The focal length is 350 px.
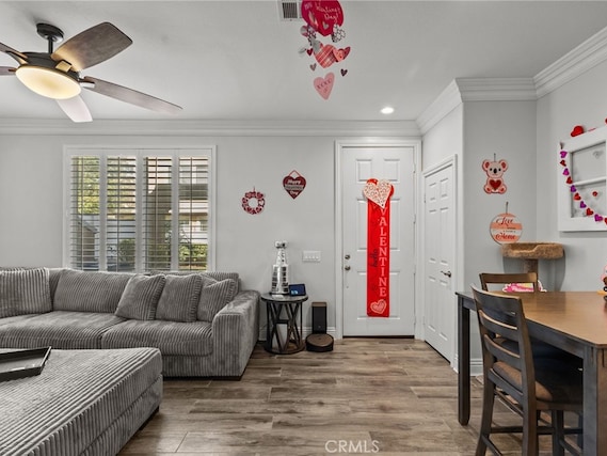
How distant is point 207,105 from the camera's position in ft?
12.1

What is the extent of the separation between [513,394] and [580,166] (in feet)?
6.47

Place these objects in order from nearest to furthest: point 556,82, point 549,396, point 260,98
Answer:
1. point 549,396
2. point 556,82
3. point 260,98

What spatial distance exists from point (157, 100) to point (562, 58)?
10.1 ft

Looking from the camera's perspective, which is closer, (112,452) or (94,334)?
(112,452)

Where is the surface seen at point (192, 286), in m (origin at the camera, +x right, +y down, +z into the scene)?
(-1.09, 0.58, 3.45)

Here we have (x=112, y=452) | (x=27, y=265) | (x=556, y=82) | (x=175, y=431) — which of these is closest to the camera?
(x=112, y=452)

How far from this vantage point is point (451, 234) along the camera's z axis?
132 inches

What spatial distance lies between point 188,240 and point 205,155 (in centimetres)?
104

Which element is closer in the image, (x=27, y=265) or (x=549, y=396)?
(x=549, y=396)

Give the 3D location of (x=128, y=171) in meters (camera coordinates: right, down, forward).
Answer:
(-2.08, -0.67, 4.19)

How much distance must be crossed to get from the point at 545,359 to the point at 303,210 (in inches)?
112

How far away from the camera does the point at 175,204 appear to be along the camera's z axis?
419 centimetres

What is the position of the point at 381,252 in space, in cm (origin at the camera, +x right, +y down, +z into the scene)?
(94, 29, 420)

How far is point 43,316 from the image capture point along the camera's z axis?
3358 millimetres

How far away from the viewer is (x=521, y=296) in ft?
7.30

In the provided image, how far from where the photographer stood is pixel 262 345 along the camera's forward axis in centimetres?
395

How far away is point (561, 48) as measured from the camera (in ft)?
8.38

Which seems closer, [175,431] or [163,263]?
[175,431]

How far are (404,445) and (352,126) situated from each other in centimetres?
328

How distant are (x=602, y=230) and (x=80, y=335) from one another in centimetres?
413

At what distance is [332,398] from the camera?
2.67 metres

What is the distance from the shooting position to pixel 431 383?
9.67 ft
